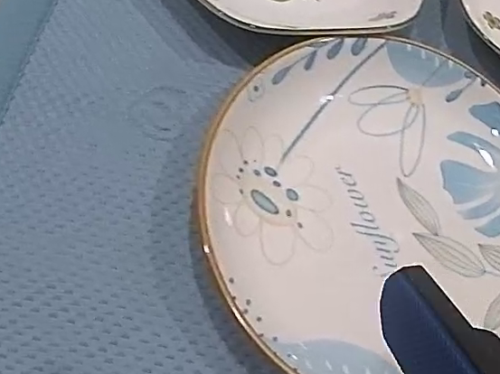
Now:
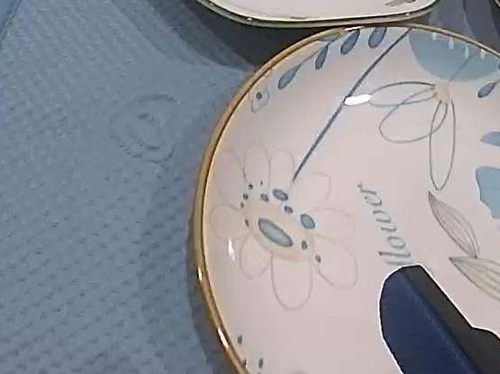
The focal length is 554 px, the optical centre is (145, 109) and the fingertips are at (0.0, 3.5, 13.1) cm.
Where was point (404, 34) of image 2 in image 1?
[382, 45]
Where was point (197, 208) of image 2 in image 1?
[200, 179]
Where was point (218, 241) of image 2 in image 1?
[217, 205]
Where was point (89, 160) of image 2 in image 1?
[111, 137]
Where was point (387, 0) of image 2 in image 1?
[371, 16]
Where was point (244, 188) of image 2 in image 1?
[240, 163]
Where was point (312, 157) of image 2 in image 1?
[298, 143]
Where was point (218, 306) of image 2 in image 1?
[217, 259]
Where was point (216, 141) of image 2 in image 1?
[217, 125]
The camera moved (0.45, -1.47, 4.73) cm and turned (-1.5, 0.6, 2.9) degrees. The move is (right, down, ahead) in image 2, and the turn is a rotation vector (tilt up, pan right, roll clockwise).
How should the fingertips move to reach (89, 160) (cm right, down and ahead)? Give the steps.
Same point in image 1: (111, 137)
Lens distortion: small
With the camera's turn undone = (111, 137) rotated by (1.5, -0.6, -2.9) degrees = (106, 124)
Parallax in y = 124 - 160 = -36 px
Pixels from centre = 124 - 109 = 15 px
Depth = (focal length * move down - pixels from centre * move ahead) / parallax = (554 * (-1.47) - 15 * 4.73) / (-36) = (-814.38 - 70.95) / (-36) = -885.33 / (-36) = 24.6 cm
Right of the camera = (x - centre x) * depth / focal length = (89 - 145) * 24.6 / 554 = -2.5 cm
Down from the camera = (y - centre y) * depth / focal length = (160 - 109) * 24.6 / 554 = 2.3 cm
From the fingertips = (right, down, depth) - fingertips = (-2.5, 2.3, 24.6) - (0.0, 3.5, 13.1) = (-2.5, -1.2, 11.5) cm
Between the fingers? no
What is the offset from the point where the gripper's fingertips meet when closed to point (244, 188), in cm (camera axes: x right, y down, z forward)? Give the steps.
Same point in image 1: (240, 163)
Lens distortion: small
With the camera's turn undone = (240, 163) rotated by (1.5, -0.6, -2.9) degrees = (236, 144)
Parallax in y = 144 - 188 = -44 px
Pixels from centre = 144 - 109 = 35 px
Depth = (focal length * move down - pixels from centre * move ahead) / parallax = (554 * (-1.47) - 35 * 4.73) / (-44) = (-814.38 - 165.55) / (-44) = -979.93 / (-44) = 22.3 cm
Right of the camera = (x - centre x) * depth / focal length = (244 - 145) * 22.3 / 554 = 4.0 cm
Down from the camera = (y - centre y) * depth / focal length = (188 - 109) * 22.3 / 554 = 3.2 cm
From the fingertips = (right, down, depth) - fingertips = (4.0, 3.2, 22.3) - (0.0, 3.5, 13.1) = (4.0, -0.3, 9.2) cm
Between the fingers? no
